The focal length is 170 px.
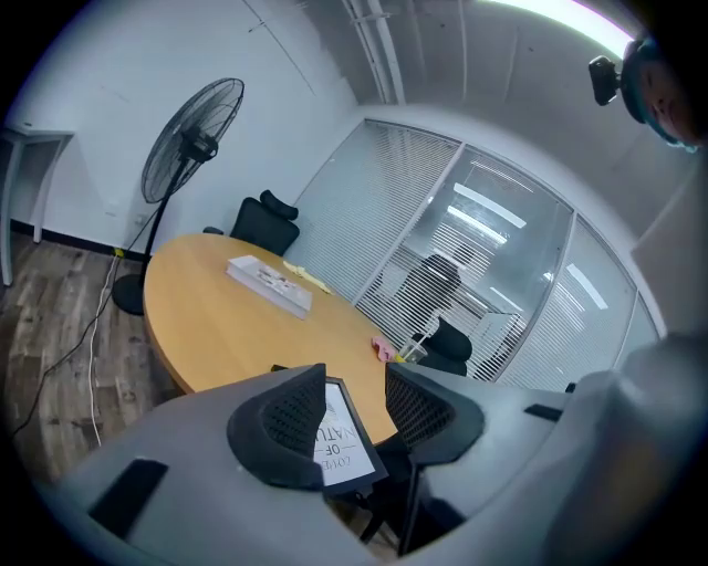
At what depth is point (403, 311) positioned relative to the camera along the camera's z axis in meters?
1.066

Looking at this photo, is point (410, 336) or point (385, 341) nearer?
point (385, 341)

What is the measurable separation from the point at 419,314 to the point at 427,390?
3.458 ft

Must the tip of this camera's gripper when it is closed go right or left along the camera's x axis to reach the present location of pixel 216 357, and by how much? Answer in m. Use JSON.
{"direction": "left", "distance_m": 0.212}

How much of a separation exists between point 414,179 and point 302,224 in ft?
3.342

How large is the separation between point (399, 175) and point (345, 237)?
677mm

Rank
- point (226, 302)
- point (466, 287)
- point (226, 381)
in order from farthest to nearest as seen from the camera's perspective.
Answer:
point (466, 287)
point (226, 302)
point (226, 381)

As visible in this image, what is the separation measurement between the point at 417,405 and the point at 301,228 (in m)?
1.554

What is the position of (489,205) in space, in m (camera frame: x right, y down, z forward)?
(0.966, -0.558, 0.948)

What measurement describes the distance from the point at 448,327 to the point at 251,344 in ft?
2.821

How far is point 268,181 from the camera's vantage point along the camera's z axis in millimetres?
1285

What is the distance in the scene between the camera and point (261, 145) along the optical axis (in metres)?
1.069

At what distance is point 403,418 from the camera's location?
75 mm

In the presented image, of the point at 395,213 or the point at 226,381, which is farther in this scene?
the point at 395,213

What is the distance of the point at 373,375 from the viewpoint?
0.441m

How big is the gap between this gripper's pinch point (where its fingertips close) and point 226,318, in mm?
302

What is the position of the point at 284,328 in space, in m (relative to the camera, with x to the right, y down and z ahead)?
(-0.171, 0.113, 0.381)

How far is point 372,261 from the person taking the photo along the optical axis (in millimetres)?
1158

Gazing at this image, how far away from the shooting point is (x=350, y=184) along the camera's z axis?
4.361 feet

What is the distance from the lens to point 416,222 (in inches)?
43.90

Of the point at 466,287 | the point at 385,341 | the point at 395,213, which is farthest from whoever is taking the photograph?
the point at 395,213

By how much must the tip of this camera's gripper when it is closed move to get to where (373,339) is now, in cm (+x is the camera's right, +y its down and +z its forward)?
(6.8, 18.9, 56.8)

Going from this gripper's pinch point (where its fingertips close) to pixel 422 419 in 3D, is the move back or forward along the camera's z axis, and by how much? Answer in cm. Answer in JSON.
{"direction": "back", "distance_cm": 4.9}

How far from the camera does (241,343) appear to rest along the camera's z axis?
0.251 meters

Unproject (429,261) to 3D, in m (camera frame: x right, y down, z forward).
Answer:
(0.498, -0.141, 1.057)

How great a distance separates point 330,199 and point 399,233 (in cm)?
70.5

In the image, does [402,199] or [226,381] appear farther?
[402,199]
